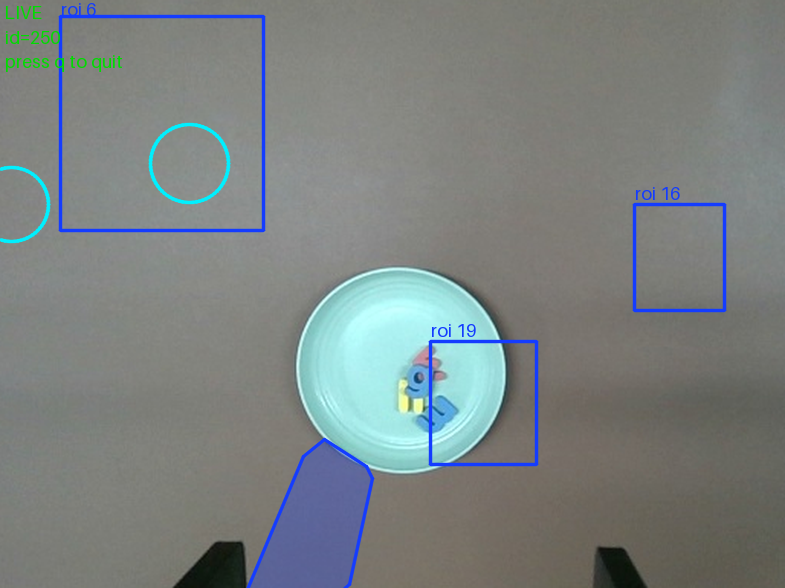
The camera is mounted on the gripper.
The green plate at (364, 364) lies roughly 43.2 centimetres from the fingertips.
